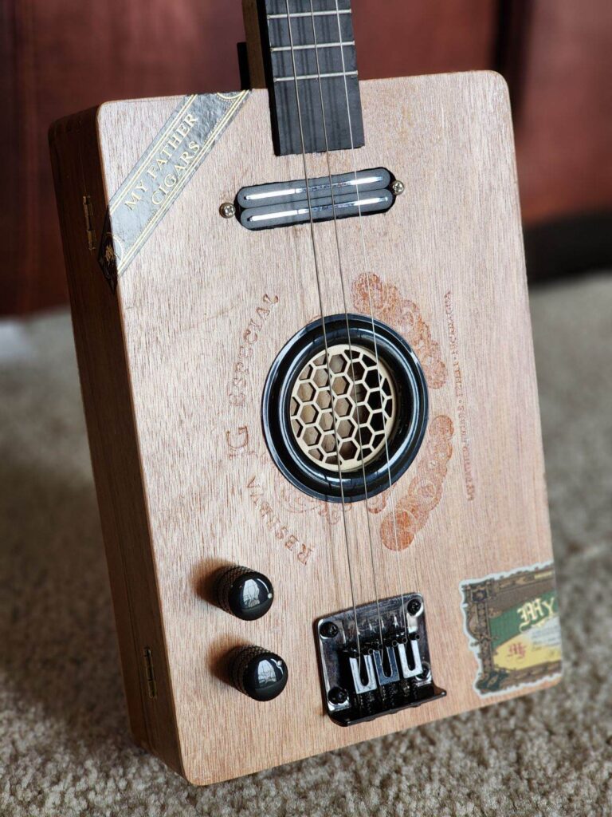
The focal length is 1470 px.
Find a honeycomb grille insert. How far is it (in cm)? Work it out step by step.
Location: (349, 405)
Endpoints: (333, 471), (352, 345)
Span in the image = sqrt((352 - 333)^2 + (471 - 345)^2) = 127 px
Real span ≈ 5.7 cm
Depth = focal length * real span / span in the image = 1470 * 5.7 / 127 = 66.0 cm
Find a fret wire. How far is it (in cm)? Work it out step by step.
Location: (315, 76)
Endpoints: (274, 80), (357, 73)
Span in the image = sqrt((357 - 274)^2 + (80 - 73)^2) = 83 px
Real span ≈ 3.6 cm
Depth = focal length * real span / span in the image = 1470 * 3.6 / 83 = 63.8 cm
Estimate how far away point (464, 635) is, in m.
0.69
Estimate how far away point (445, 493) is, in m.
0.68
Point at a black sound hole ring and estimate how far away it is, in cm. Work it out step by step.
Location: (404, 400)
Endpoints: (324, 499), (366, 316)
Span in the image = sqrt((366 - 324)^2 + (499 - 316)^2) = 188 px
Real span ≈ 8.4 cm
Depth = focal length * real span / span in the image = 1470 * 8.4 / 188 = 65.7 cm
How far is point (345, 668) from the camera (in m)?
0.65
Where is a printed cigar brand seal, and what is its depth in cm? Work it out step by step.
Location: (162, 177)
Endpoints: (101, 267), (218, 94)
Span in the image = sqrt((218 - 101)^2 + (267 - 94)^2) = 209 px
Real span ≈ 8.7 cm
Depth = focal length * real span / span in the image = 1470 * 8.7 / 209 = 61.2 cm
